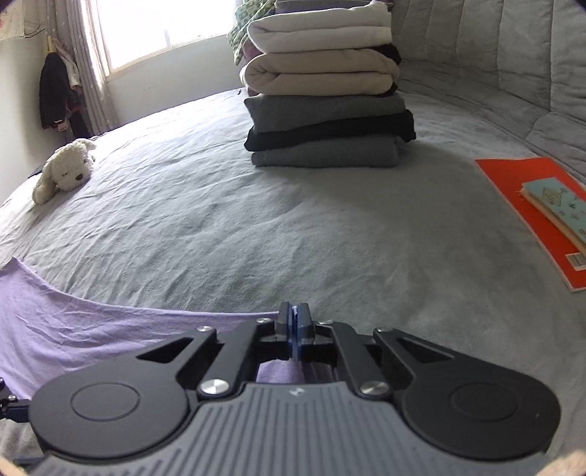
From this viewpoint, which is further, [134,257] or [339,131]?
[339,131]

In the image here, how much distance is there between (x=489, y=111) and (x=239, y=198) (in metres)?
0.497

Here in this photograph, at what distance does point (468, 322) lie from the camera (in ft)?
0.465

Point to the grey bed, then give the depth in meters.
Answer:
(256, 227), 0.259 meters

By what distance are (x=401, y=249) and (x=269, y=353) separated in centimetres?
14.6

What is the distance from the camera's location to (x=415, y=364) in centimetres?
6.3

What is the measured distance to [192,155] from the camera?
47.8cm

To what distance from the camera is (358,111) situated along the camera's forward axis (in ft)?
0.980

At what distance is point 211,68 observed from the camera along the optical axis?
2.013 m

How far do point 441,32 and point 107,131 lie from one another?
2.723m

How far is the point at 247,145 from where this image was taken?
0.378 m

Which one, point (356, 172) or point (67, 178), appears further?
point (67, 178)

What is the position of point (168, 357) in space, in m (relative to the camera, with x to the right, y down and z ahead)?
(-0.041, 0.037, 0.076)

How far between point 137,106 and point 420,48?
249.8cm

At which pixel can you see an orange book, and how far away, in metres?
(527, 205), 0.213 metres

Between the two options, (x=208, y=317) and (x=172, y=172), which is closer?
(x=208, y=317)

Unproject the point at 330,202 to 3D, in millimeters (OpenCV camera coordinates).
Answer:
(36, -42, 276)

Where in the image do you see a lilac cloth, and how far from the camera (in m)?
(92,328), 0.174 m

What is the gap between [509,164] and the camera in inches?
10.86

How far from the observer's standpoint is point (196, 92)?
6.944ft

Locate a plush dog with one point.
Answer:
[63,170]
